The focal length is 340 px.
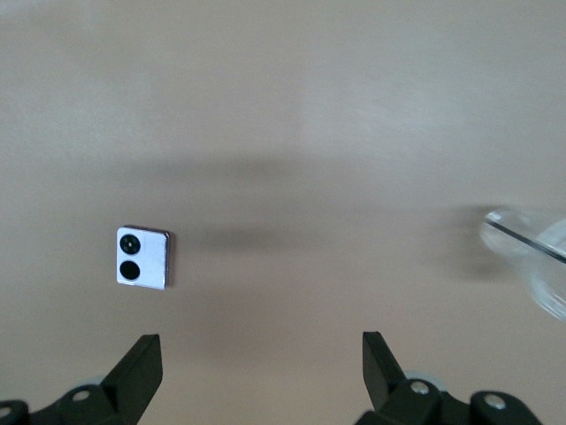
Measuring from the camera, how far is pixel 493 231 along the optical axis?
43.6 cm

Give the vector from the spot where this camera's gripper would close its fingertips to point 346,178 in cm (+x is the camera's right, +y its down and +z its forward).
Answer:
(9.0, -10.6, 28.3)

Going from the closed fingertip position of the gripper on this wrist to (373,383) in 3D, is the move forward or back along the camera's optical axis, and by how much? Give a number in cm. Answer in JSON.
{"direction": "back", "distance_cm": 3.1}

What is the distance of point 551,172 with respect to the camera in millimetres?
413

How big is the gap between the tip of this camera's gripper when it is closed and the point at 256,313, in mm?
353

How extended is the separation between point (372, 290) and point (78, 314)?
462 millimetres

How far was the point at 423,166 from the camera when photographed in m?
0.431

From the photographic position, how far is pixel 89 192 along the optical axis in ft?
1.629

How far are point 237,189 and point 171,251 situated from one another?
137 mm

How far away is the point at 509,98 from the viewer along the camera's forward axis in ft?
1.320

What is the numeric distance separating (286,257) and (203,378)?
0.810ft

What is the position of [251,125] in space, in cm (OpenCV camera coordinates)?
(-4.4, -11.6, 44.8)

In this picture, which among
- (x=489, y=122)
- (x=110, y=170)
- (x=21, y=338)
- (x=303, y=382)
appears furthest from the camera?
(x=21, y=338)

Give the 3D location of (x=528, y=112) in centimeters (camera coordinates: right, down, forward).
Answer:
(28.9, -12.1, 40.3)

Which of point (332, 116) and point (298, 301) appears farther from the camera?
point (298, 301)

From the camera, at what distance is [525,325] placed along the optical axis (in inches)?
17.99

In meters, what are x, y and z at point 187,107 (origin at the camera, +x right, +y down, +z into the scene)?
(-0.129, -0.141, 0.453)

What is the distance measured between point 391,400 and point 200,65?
0.443 m

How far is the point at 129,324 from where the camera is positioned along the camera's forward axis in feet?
1.757

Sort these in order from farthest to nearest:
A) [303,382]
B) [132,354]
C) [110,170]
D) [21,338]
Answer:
[21,338] → [303,382] → [110,170] → [132,354]

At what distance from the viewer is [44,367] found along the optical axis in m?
0.574

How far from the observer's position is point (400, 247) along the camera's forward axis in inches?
17.97

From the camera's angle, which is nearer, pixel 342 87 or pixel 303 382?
pixel 342 87

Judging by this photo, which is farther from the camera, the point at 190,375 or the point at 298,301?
the point at 190,375

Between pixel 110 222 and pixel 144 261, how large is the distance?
8.0cm

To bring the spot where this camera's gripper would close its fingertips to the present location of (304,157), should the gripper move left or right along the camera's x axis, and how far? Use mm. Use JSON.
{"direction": "right", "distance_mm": 36}

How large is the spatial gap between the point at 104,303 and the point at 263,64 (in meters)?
0.429
